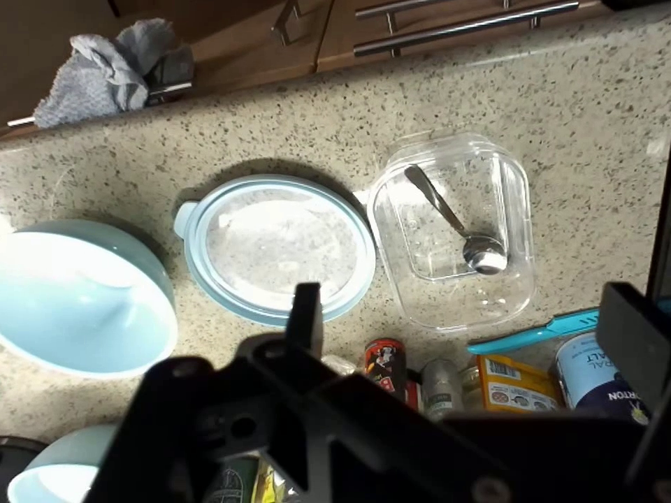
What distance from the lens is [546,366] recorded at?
59.9 centimetres

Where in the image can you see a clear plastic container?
(393, 279)

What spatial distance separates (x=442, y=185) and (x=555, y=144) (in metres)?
0.102

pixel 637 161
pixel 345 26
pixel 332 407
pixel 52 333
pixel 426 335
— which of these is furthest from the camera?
pixel 345 26

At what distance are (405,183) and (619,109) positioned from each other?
7.36 inches

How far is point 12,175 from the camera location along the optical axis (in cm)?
48.6

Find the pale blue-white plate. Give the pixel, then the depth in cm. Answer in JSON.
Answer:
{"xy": [281, 240], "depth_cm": 50.8}

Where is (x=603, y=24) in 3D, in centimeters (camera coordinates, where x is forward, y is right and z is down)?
(38.2, 20.6, -17.5)

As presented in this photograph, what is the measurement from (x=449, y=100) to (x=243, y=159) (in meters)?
0.185

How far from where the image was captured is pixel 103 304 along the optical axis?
55.7 centimetres

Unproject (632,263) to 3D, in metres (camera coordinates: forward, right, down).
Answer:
(0.505, 0.302, 0.012)

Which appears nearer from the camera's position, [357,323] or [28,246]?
[28,246]

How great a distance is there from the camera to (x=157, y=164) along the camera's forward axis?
46.9 cm

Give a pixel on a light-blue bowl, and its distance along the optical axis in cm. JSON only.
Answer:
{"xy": [72, 301], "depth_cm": 53.8}

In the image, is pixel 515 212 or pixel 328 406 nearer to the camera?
pixel 328 406

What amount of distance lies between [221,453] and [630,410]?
480 millimetres

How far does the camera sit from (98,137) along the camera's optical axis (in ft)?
1.502

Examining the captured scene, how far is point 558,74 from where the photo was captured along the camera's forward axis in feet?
1.295

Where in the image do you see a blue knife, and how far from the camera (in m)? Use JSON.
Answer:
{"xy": [532, 337], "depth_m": 0.570}

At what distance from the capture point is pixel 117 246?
452mm

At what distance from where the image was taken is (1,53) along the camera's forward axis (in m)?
0.805

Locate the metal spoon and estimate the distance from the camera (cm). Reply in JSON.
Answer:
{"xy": [438, 199], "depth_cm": 41.0}
